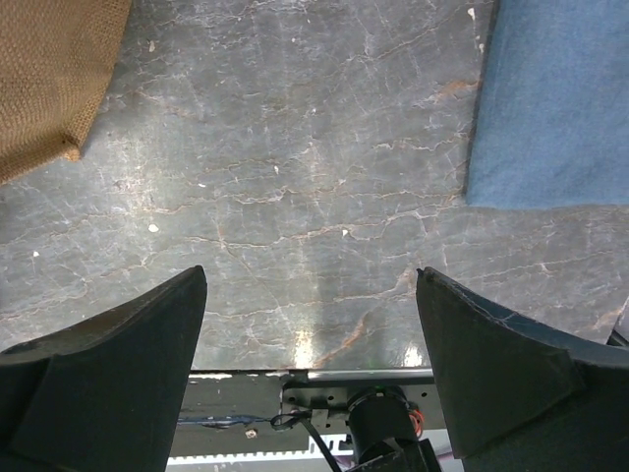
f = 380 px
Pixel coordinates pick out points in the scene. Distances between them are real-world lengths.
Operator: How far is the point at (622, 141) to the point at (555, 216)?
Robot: Looks like 77 millimetres.
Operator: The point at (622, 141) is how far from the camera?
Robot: It's 300 millimetres away.
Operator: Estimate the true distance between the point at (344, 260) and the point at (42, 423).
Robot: The distance is about 289 millimetres.
